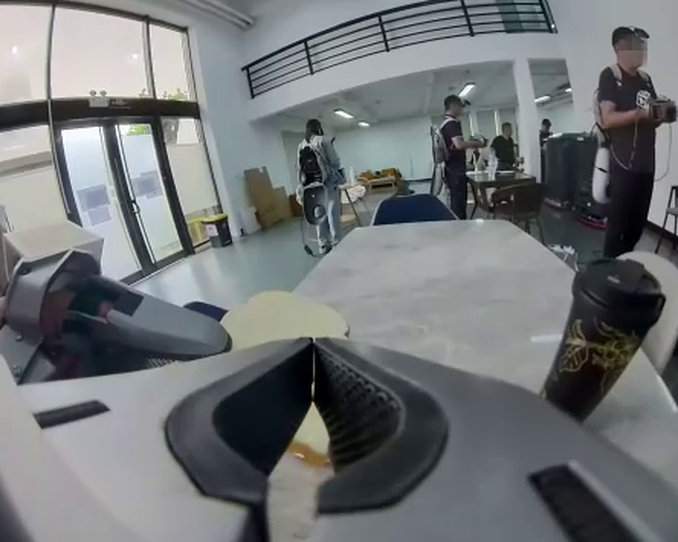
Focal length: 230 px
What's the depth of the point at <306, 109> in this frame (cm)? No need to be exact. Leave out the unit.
442
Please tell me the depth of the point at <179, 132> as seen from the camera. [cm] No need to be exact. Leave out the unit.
290
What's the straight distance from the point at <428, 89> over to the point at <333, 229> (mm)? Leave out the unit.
3783
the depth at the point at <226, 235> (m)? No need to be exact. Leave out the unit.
3.73
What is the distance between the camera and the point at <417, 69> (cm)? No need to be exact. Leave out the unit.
274
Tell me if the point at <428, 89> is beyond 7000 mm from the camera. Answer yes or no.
no
